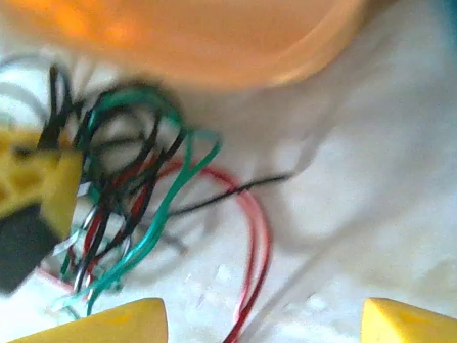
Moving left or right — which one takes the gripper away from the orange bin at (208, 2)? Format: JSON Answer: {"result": "right"}
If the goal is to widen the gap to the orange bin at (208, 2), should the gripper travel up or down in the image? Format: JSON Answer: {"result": "down"}
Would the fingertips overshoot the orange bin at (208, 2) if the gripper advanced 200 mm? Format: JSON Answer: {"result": true}
